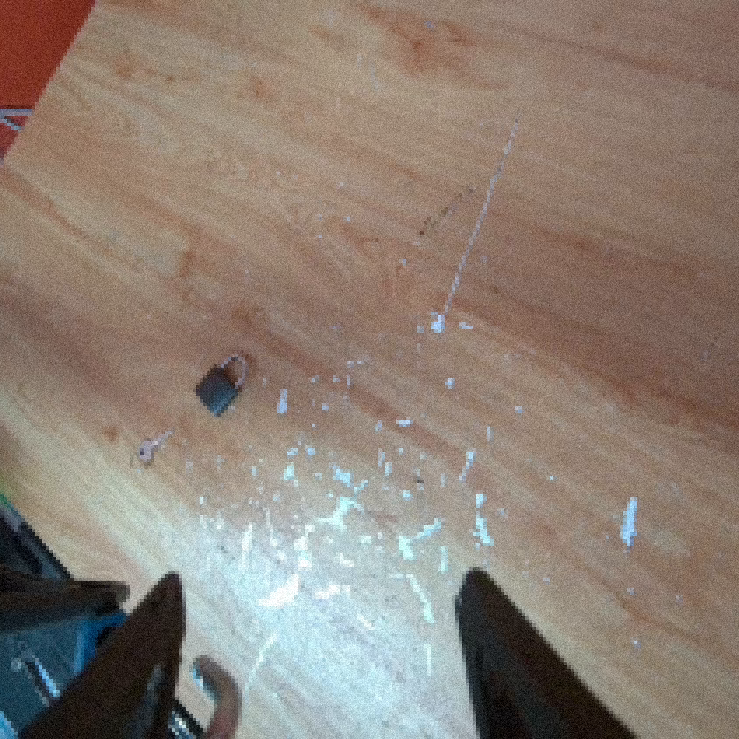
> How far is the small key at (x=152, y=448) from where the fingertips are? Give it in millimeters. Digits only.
325
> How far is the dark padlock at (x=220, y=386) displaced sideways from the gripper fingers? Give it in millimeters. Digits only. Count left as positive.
+87
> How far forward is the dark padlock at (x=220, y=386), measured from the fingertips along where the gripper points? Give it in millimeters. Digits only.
249
